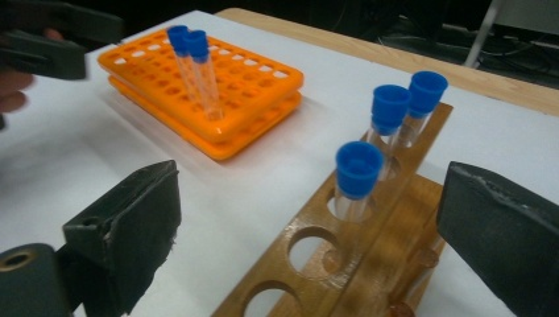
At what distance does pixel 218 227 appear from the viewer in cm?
22.9

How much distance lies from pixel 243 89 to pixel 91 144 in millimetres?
180

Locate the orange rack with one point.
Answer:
[222,85]

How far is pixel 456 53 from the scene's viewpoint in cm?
163.0

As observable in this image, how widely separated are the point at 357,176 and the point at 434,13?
1733 millimetres

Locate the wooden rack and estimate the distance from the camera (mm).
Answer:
(343, 263), 115 mm

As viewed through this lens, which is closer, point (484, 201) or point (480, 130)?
point (484, 201)

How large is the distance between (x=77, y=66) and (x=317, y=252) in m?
0.200

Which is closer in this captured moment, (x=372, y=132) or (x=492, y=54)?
(x=372, y=132)

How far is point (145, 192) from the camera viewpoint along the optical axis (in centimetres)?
6.8

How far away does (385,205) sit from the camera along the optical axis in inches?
5.22

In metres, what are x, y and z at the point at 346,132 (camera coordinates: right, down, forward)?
(0.071, -0.027, 0.298)

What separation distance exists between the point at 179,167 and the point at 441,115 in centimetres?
22.4

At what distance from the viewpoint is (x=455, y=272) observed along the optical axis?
192 mm

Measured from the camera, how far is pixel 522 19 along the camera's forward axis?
124.7cm

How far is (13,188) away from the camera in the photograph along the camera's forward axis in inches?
10.74

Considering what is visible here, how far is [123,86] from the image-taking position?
34.6 cm

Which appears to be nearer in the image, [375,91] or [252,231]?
[375,91]

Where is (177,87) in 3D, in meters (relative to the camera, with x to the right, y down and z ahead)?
(-0.104, -0.073, 0.293)
